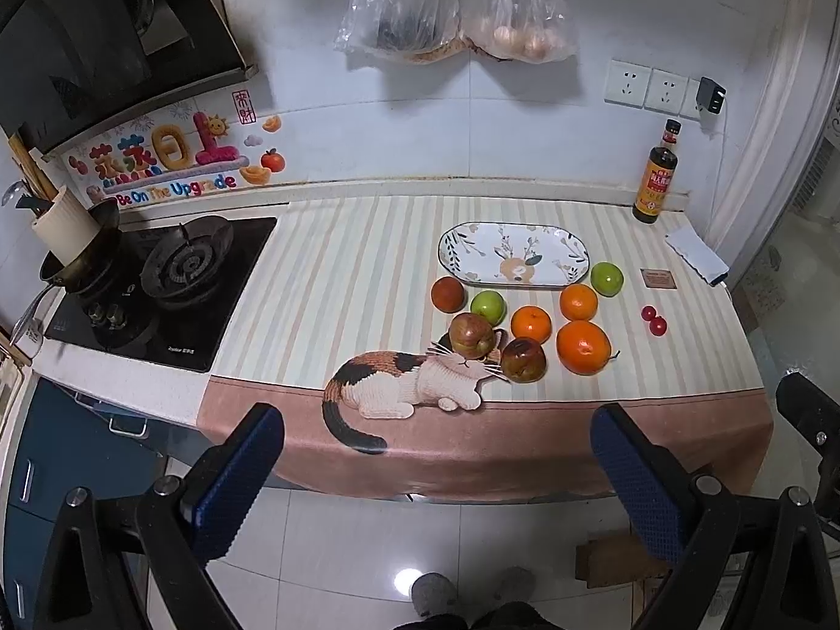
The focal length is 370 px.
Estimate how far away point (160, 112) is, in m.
0.608
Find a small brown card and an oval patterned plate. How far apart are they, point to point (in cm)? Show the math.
Small brown card: pixel (657, 279), depth ≈ 62.2 cm
Oval patterned plate: pixel (485, 254), depth ≈ 66.6 cm
Gap in the image plane ≈ 33.8 cm
Depth gap = 66.6 - 62.2 = 4.4 cm
Straight-line distance = √(gap in the image plane² + depth gap²) = √(33.8² + 4.4²) = 34.1 cm
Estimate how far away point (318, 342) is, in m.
0.571
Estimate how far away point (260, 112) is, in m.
0.642
